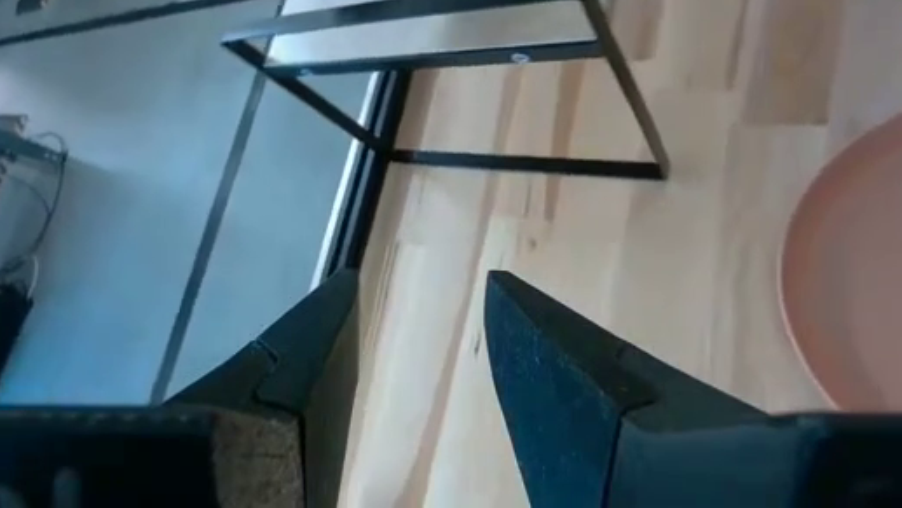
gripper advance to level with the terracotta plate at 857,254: 0.149m
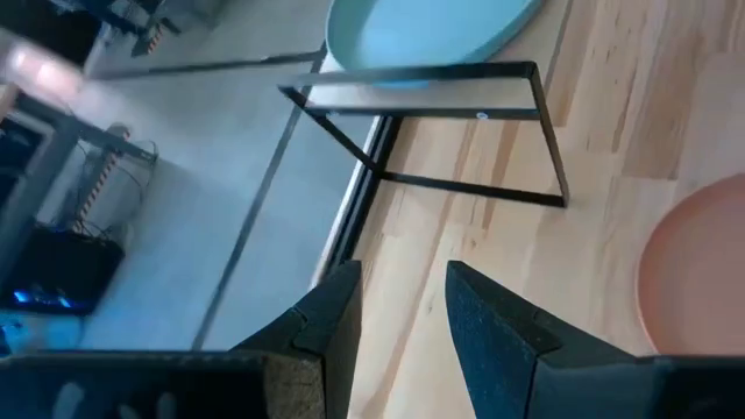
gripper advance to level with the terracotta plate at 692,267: 0.146m
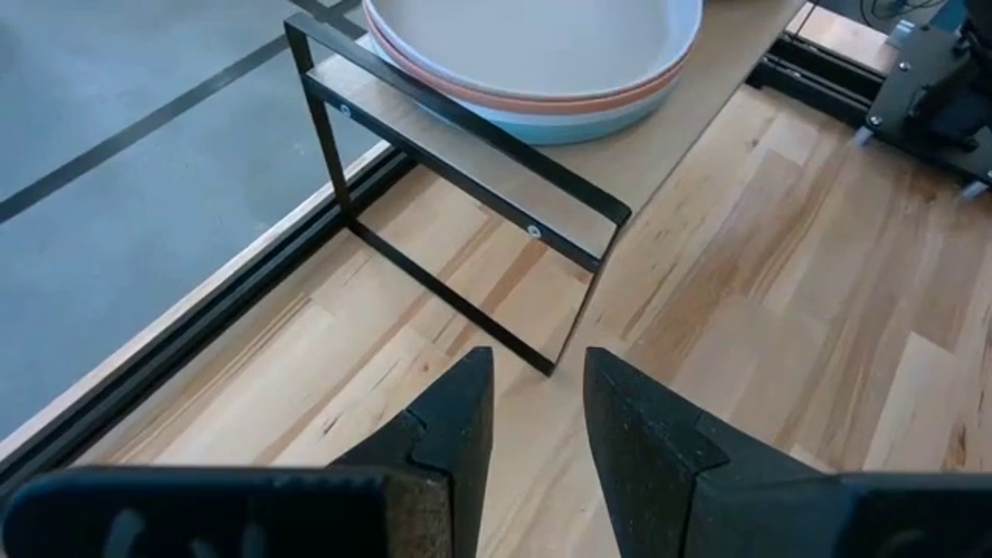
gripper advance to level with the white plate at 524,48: 0.232m
